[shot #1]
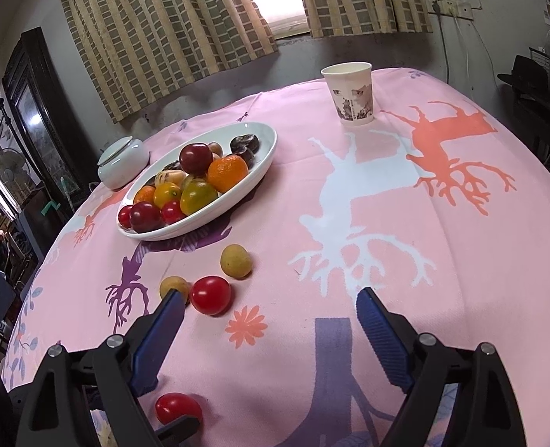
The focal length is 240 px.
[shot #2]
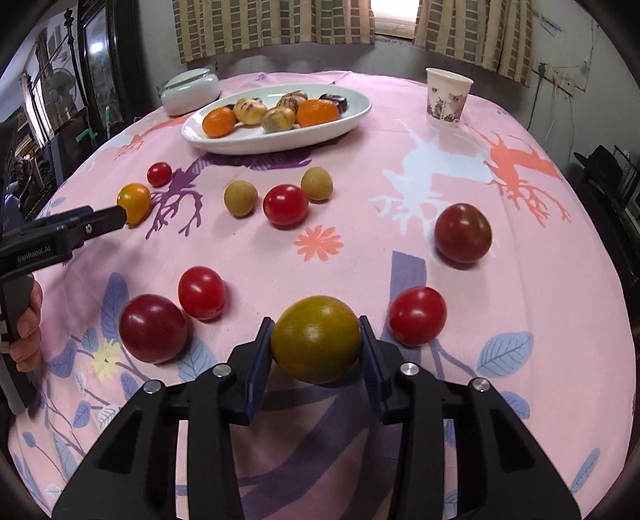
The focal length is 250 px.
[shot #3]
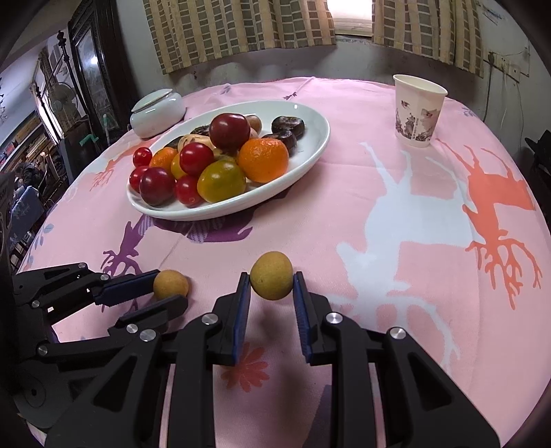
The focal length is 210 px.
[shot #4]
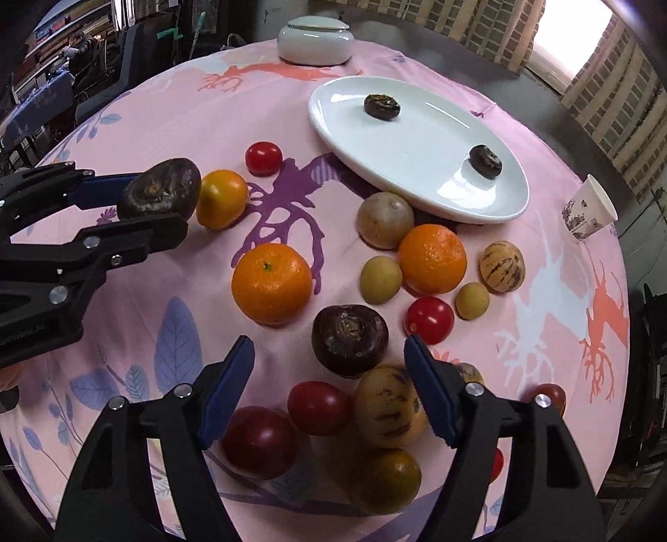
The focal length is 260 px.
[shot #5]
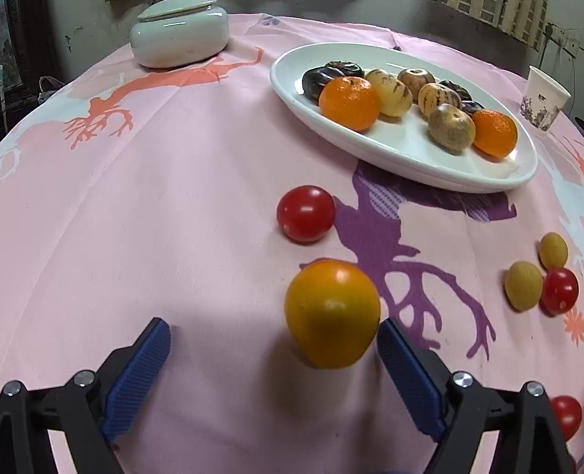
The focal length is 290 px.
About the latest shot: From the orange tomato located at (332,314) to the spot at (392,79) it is 19 centimetres.
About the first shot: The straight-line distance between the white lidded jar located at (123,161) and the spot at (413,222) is 54 centimetres.
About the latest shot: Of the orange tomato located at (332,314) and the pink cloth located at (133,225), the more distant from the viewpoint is the pink cloth.
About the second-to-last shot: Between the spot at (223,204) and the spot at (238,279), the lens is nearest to the spot at (238,279).
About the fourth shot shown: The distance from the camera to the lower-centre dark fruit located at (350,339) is 13 centimetres.
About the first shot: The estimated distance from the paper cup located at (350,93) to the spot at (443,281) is 25 centimetres.
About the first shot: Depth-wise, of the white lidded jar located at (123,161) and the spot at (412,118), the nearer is the spot at (412,118).
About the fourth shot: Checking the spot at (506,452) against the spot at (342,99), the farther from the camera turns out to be the spot at (342,99).
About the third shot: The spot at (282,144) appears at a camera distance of 18 centimetres.
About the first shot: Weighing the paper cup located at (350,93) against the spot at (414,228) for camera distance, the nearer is the spot at (414,228).
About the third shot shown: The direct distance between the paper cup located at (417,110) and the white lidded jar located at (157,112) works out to 46 centimetres.
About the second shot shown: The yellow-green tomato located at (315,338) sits 9 centimetres from the camera.
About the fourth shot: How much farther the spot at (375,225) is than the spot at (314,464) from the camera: 5 centimetres.
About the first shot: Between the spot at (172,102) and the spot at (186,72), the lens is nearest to the spot at (186,72).
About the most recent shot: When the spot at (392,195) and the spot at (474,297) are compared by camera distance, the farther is the spot at (392,195).
